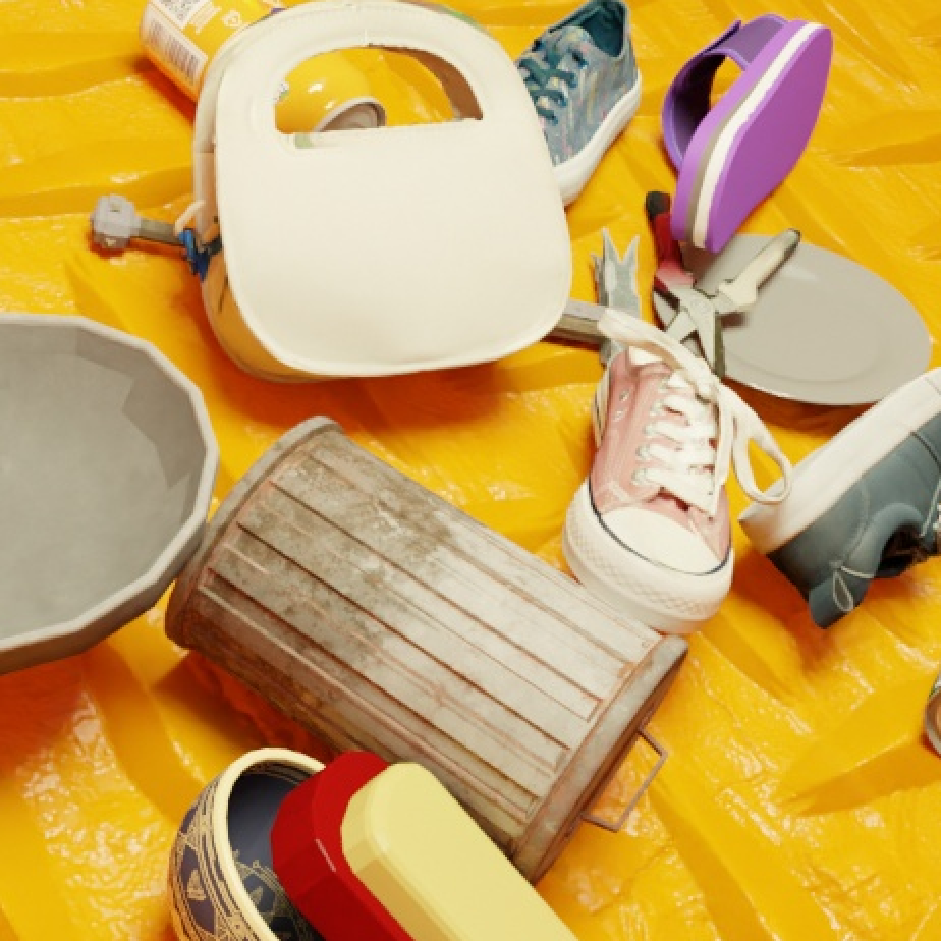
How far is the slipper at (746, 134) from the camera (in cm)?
121.6
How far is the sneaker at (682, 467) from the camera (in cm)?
94.8
